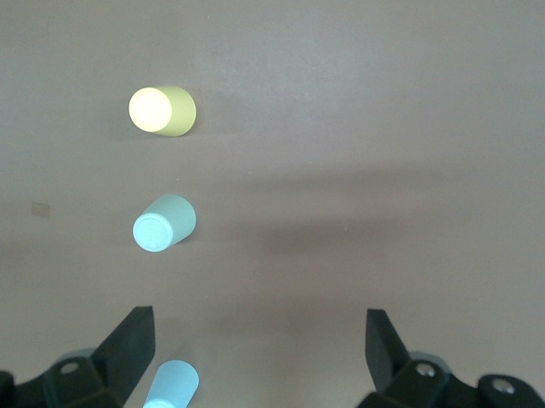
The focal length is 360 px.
**Suppose the photo fades out column by column, beginning on the left. Is the mint cup seen at (x=168, y=219) gone before the middle of the picture? Return JSON.**
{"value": "yes"}

**Which way should I slide the crop box to centre the yellow cup seen at (x=165, y=111), left or right? Return JSON.**
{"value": "left"}

**Does a band rising from the image's bottom edge touch the mint cup seen at (x=168, y=219) before it touches the yellow cup seen at (x=165, y=111)? Return JSON.**
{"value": "yes"}

**If the hand sits mid-frame, which side of it, left or right, has more room to spare because of the mint cup seen at (x=168, y=219)? Return JSON.**
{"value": "right"}

